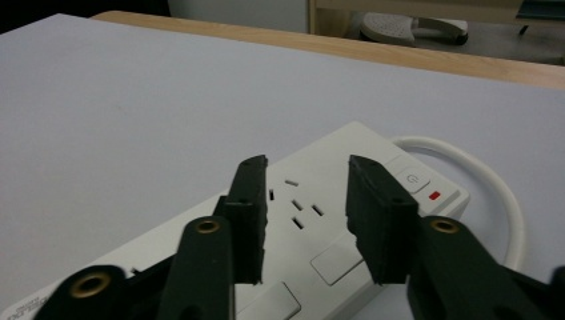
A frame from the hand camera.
camera depth of the surface at <217, 75>:
31.2 cm
distance camera to the power strip at <333, 220>:
14.2 cm
the surface at <175, 147> depth:
23.1 cm
